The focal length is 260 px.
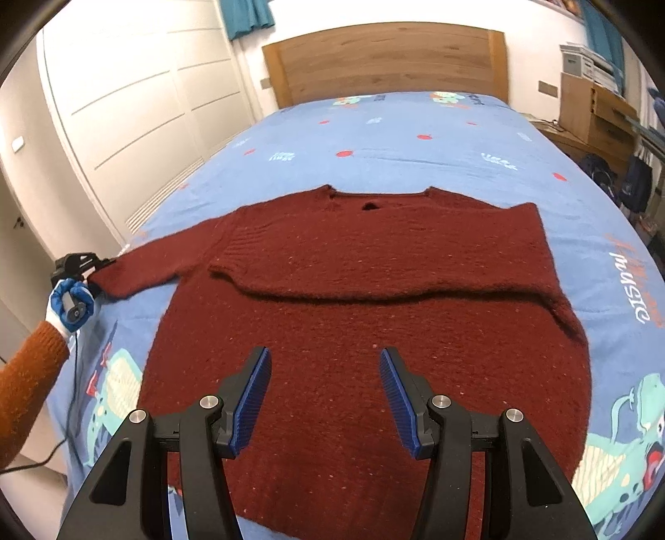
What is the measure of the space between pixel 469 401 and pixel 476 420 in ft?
0.423

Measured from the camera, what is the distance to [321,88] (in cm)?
136.7

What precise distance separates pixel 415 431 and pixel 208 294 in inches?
12.15

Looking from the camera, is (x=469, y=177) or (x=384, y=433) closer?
(x=384, y=433)

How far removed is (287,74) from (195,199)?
141.3 centimetres

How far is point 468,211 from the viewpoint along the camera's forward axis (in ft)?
1.010

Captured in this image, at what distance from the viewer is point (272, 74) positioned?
1.337 m

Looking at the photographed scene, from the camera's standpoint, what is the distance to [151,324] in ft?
1.057

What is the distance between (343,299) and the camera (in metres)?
0.267

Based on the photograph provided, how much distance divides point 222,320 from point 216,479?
25.5cm

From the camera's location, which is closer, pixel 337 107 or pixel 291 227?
pixel 291 227

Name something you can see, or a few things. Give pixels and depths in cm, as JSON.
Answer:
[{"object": "dark red sweater", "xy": [366, 316], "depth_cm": 25.0}, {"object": "bed", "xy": [416, 137], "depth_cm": 60.6}]

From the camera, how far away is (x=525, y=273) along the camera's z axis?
0.715ft

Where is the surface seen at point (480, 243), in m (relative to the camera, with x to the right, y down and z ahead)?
(0.181, -0.047, 0.267)

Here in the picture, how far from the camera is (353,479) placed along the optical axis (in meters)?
0.153

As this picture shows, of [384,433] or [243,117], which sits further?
[243,117]

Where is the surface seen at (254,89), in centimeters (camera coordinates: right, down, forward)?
(-56.4, -147.4, 149.3)

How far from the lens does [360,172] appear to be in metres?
0.487
